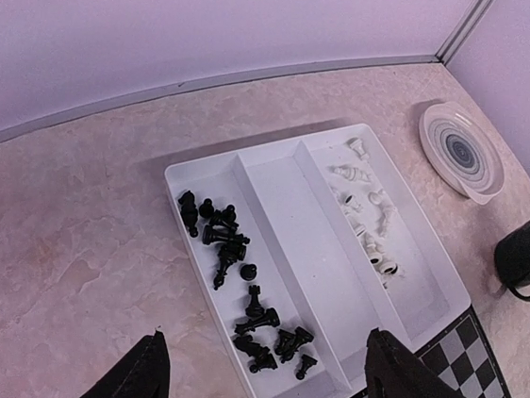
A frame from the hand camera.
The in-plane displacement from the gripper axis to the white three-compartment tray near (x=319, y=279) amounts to 5.8 centimetres right and 14.4 centimetres down.
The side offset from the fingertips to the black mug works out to 35.4 centimetres right.
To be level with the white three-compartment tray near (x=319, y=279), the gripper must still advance 19.2 centimetres.
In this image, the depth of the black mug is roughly 33.8 centimetres.
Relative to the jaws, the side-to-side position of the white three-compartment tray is 5.8 centimetres right.
